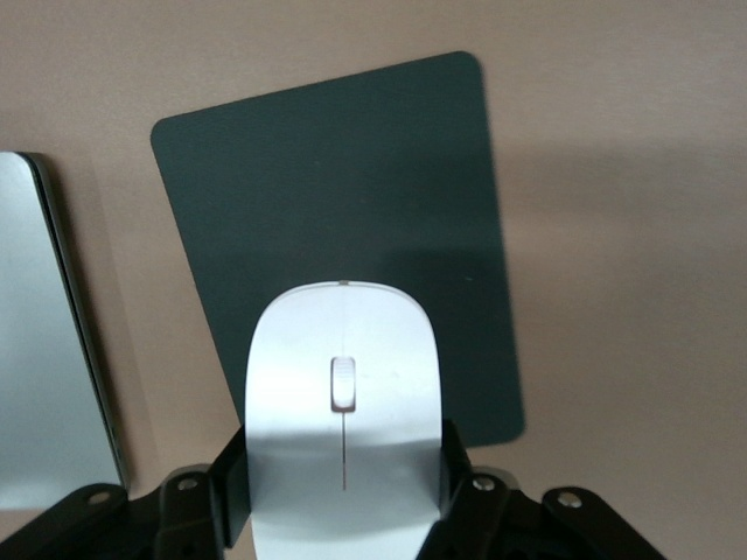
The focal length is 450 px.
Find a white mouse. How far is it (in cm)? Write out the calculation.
Location: (343, 417)
Edge pixels: (245, 421), (440, 421)
Span in pixels = 440 - 245 = 195 px
True span ≈ 5.5 cm
Distance from the camera = focal length · true span / span in pixels = 450 · 5.5 / 195 = 12.7 cm
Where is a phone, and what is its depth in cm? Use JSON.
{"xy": [58, 434], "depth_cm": 26.3}
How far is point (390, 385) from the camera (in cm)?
12.7
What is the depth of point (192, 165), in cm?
22.6
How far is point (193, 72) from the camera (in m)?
0.214
